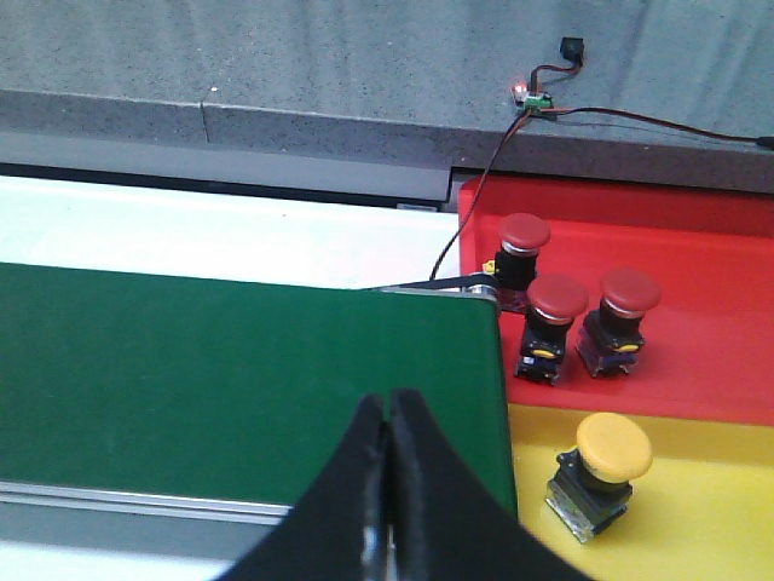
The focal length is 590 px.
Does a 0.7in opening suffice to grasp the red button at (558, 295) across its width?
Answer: no
